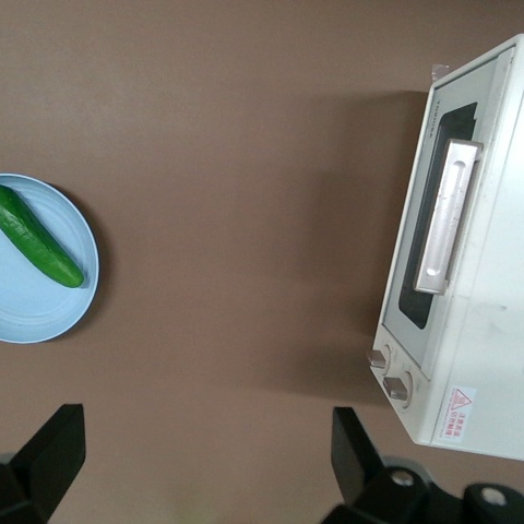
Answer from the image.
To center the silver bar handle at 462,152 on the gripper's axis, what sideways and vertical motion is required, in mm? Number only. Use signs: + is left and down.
[-192, -120]
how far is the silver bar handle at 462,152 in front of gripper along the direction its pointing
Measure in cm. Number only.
21.3
